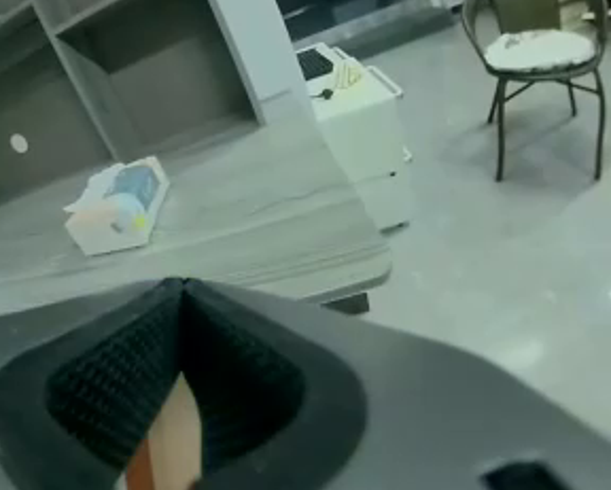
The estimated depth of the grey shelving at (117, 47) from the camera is 16.7 inches.
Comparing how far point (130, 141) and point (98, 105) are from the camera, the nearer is point (98, 105).
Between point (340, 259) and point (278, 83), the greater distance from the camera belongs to point (278, 83).
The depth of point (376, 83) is 35.8 inches.
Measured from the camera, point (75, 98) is 18.3 inches away.
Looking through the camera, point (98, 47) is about 16.1 inches away.
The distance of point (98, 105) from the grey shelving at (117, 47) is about 5.2 inches.
